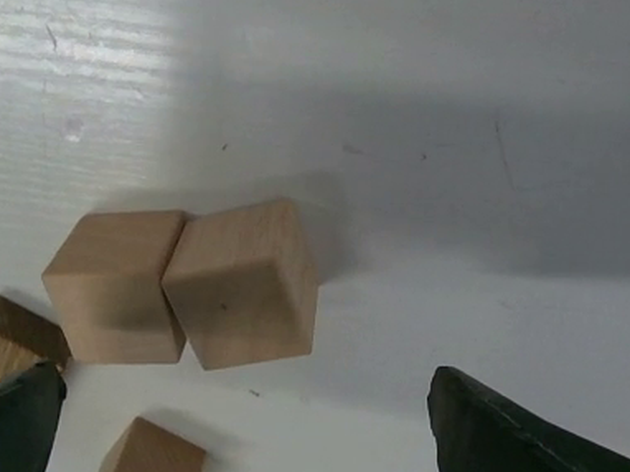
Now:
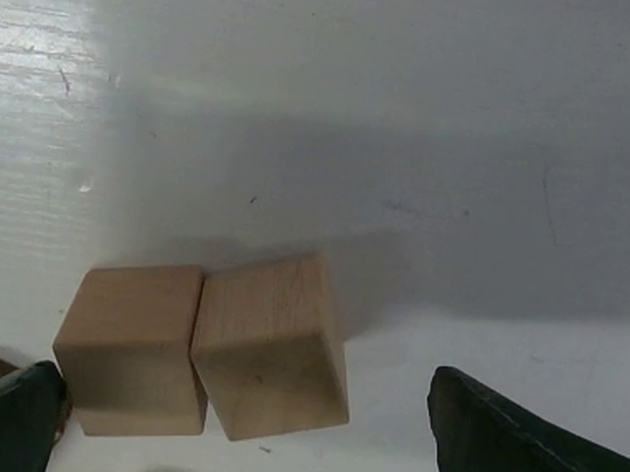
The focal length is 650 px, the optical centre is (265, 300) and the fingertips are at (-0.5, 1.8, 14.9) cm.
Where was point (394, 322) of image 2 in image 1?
[364, 266]
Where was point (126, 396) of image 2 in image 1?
[108, 324]
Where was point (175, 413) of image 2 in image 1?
[152, 339]
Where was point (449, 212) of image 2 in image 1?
[407, 157]
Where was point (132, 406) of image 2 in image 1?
[114, 333]
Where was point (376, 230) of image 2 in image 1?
[340, 174]
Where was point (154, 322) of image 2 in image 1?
[131, 256]
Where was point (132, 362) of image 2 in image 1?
[111, 290]
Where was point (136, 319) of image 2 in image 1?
[116, 253]
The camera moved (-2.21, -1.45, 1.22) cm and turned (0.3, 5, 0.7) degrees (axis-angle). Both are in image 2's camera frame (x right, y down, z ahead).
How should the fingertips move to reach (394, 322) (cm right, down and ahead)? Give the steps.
In image 1: (364, 266)
Lens distortion: small
Corrected for the turn = (364, 266) rotated by (-0.3, -5, -0.7) degrees = (306, 269)
Parallax in x = 306 - 394 = -88 px
Pixels from centre = 306 - 265 = 41 px
Depth = (focal length × move right - pixels from centre × move ahead) / parallax = (650 × (-2.21) - 41 × 1.22) / (-88) = (-1436.5 - 50.02) / (-88) = -1486.52 / (-88) = 16.9 cm
Right of the camera = (x - centre x) × depth / focal length = (394 - 265) × 16.9 / 650 = 3.4 cm
Down from the camera = (y - centre y) × depth / focal length = (322 - 300) × 16.9 / 650 = 0.6 cm
Offset = (right, down, depth) - fingertips = (3.4, 0.6, 16.9) - (-0.5, 1.8, 14.9) = (3.9, -1.2, 2.0) cm
Is that point where the fingertips would close? no
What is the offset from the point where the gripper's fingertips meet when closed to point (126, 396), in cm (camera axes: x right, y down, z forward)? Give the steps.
In image 1: (108, 324)
Lens distortion: small
Corrected for the turn = (108, 324) rotated by (-0.3, -5, -0.7) degrees = (47, 330)
Parallax in x = 47 - 126 = -79 px
Pixels from centre = 47 - 265 = -218 px
Depth = (focal length × move right - pixels from centre × move ahead) / parallax = (650 × (-2.21) - (-218) × 1.22) / (-79) = (-1436.5 - (-265.96)) / (-79) = -1170.54 / (-79) = 14.8 cm
Right of the camera = (x - centre x) × depth / focal length = (126 - 265) × 14.8 / 650 = -3.2 cm
Down from the camera = (y - centre y) × depth / focal length = (396 - 300) × 14.8 / 650 = 2.2 cm
Offset = (right, down, depth) - fingertips = (-3.2, 2.2, 14.8) - (-0.5, 1.8, 14.9) = (-2.7, 0.4, -0.1) cm
Is that point where the fingertips would close? maybe
